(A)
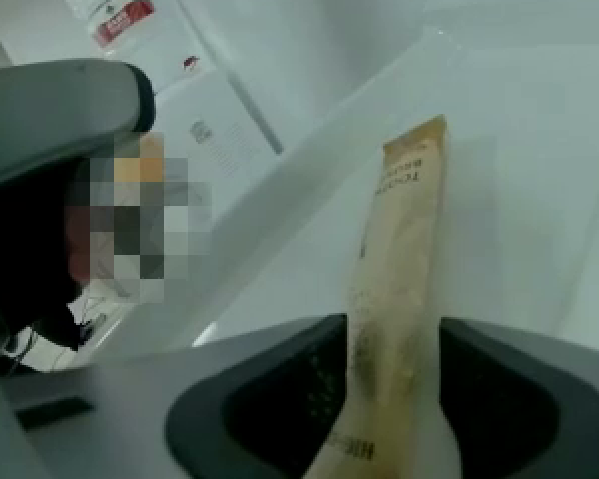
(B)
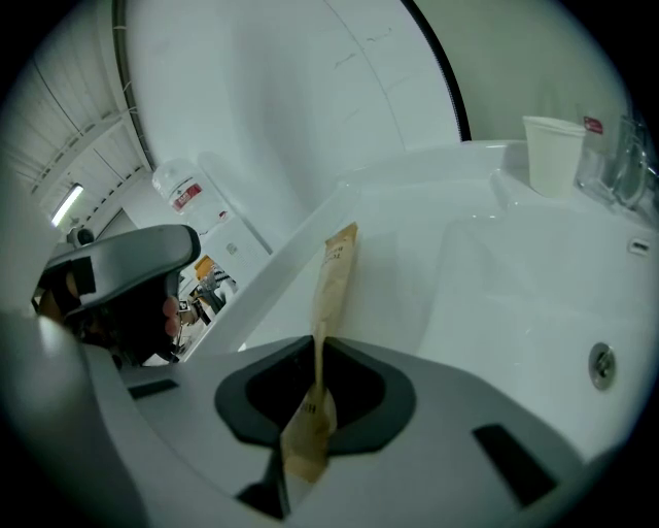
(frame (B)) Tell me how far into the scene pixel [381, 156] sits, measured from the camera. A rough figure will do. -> The distance from the camera to pixel [381, 156] is 0.25m.
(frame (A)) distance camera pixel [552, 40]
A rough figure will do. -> Along the camera's viewing axis, pixel [552, 40] is 0.16m out.
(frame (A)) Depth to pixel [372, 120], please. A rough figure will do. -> In camera coordinates, pixel [372, 120] has a depth of 0.22m.
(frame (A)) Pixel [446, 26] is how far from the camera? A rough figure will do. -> The distance from the camera to pixel [446, 26] is 0.23m.
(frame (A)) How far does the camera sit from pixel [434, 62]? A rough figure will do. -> Relative to the camera, pixel [434, 62] sits at a depth of 0.23m.
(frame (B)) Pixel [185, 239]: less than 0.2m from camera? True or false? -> true
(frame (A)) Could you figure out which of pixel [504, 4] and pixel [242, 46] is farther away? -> Comparing pixel [504, 4] with pixel [242, 46], the object at greater depth is pixel [242, 46].
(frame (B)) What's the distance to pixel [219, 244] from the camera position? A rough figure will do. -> Pixel [219, 244] is at a depth of 0.76m.
